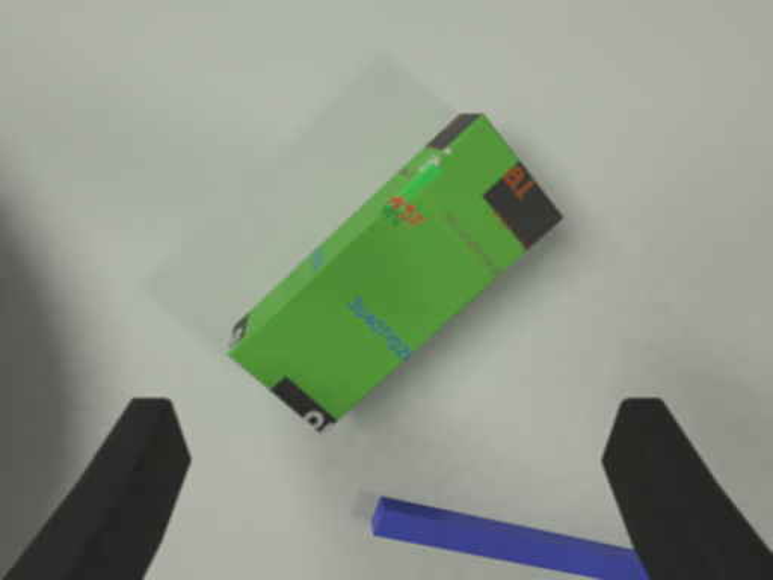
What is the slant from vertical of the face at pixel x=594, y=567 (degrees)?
90°

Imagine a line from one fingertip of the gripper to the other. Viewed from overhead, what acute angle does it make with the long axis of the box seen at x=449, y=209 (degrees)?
42°

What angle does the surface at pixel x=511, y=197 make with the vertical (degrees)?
90°

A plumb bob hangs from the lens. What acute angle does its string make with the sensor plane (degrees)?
70°

